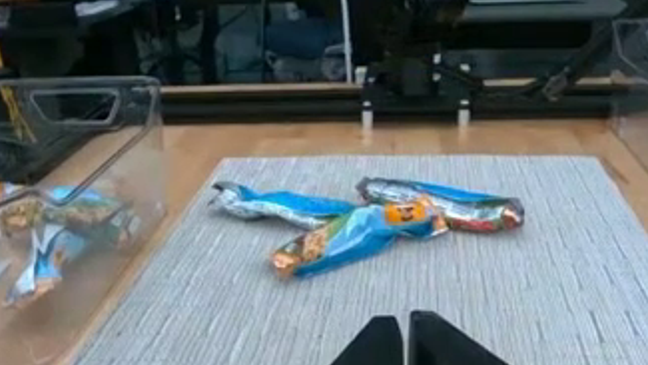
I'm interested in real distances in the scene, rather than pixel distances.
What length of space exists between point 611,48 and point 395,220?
353mm

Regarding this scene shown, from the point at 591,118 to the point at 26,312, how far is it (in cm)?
60.5

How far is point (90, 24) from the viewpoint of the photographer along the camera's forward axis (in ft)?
5.85

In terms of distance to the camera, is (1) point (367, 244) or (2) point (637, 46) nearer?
(1) point (367, 244)

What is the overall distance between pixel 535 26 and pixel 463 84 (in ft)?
1.13

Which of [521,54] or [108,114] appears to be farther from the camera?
[521,54]

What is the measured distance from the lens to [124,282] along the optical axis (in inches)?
17.29

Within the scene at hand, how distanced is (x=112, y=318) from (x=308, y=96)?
47.2 centimetres

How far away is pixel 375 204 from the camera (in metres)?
0.51

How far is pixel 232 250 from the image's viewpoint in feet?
1.55

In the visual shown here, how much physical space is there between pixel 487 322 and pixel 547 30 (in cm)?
77.0

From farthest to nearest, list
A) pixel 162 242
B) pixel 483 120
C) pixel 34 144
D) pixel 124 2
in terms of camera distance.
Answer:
1. pixel 124 2
2. pixel 483 120
3. pixel 34 144
4. pixel 162 242

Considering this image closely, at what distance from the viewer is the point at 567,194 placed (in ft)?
1.75

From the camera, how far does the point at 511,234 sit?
47.2 centimetres

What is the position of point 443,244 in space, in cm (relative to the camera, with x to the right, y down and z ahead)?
(8.6, 4.5, 46.0)

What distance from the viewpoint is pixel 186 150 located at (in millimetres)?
688

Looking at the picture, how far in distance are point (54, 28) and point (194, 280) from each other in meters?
1.50

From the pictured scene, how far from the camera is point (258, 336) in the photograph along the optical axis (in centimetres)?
37.2

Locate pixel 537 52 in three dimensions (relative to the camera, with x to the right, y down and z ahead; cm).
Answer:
(34.3, -20.7, 103.9)

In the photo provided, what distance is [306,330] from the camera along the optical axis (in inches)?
14.70

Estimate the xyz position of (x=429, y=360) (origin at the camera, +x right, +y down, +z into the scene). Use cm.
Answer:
(1.4, 2.4, 8.5)

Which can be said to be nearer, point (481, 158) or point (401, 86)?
point (481, 158)

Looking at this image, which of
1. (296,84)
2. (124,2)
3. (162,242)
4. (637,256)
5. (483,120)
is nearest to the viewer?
(637,256)
